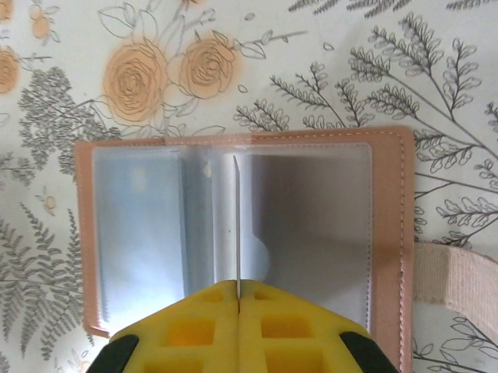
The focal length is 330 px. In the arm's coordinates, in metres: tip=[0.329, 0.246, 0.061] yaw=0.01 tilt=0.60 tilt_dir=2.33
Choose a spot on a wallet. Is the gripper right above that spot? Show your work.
Wallet: pixel (316, 203)
Spot straight below the gripper: (283, 257)
Gap right in the picture ≈ 0.014 m
Gap up in the picture ≈ 0.023 m
Picture right, in the arm's axes = (cos(yaw), sin(yaw)) = (cos(0.01), sin(0.01)) = (1.000, 0.010)
Picture up, in the arm's axes = (-sin(yaw), cos(yaw)) = (-0.010, 1.000)
Move = gap right · picture right + gap up · picture up = 0.014 · (1.000, 0.010) + 0.023 · (-0.010, 1.000) = (0.014, 0.023) m
Goal = tip + move = (0.329, 0.246) + (0.014, 0.023) = (0.343, 0.269) m
Length of the move = √(0.014² + 0.023²) = 0.027 m
Lined up (within 0.02 m)? 0.027 ≥ 0.02, so no
